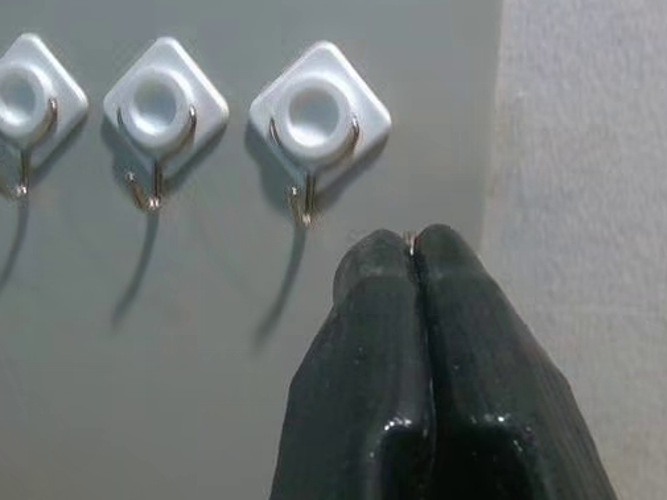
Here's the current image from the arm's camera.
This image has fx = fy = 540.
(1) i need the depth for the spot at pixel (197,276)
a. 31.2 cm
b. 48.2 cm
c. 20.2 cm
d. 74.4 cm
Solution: c. 20.2 cm
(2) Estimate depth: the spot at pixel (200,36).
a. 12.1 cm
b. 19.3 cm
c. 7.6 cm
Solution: b. 19.3 cm
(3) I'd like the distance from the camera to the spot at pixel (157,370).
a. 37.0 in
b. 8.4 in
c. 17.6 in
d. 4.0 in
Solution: b. 8.4 in
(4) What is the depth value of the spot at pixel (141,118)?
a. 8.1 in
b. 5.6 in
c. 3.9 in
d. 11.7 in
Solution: a. 8.1 in
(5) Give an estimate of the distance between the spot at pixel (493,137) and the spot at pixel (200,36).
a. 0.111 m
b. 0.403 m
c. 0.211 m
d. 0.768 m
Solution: a. 0.111 m
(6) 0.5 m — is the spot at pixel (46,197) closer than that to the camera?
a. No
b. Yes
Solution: b. Yes
